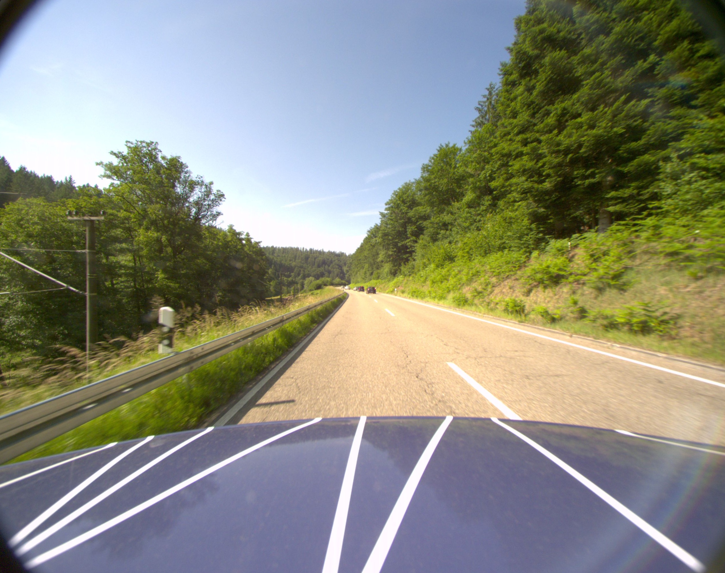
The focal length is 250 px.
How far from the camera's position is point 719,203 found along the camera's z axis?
6.84 metres

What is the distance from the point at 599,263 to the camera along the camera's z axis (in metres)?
8.72

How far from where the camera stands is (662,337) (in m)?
5.27

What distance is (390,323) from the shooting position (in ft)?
35.3

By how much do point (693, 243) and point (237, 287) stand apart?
63.4 meters

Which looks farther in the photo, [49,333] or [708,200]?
[49,333]

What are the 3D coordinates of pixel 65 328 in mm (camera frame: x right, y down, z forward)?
(-27270, 3526, 23224)

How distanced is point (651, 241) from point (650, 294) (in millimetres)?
1922

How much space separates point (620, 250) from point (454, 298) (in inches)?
352

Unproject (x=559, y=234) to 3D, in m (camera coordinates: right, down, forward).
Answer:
(13.24, -3.73, 17.25)

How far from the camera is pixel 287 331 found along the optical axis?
8.19 m

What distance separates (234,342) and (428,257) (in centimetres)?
3238

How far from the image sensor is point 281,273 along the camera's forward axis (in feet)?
140

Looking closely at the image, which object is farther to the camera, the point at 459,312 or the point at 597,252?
the point at 459,312

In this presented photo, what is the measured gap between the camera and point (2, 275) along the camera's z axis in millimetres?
23958

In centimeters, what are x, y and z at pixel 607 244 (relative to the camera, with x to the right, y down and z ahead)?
(992, -183, 1038)

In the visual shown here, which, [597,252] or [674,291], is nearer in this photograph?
[674,291]

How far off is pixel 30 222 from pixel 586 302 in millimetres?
43288

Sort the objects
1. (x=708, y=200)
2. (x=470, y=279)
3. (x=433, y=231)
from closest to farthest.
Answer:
(x=708, y=200) < (x=470, y=279) < (x=433, y=231)

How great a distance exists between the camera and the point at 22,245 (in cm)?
2498

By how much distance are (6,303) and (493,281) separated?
126 feet

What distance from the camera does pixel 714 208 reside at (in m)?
6.62

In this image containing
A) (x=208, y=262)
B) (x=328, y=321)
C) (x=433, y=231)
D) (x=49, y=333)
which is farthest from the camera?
(x=208, y=262)
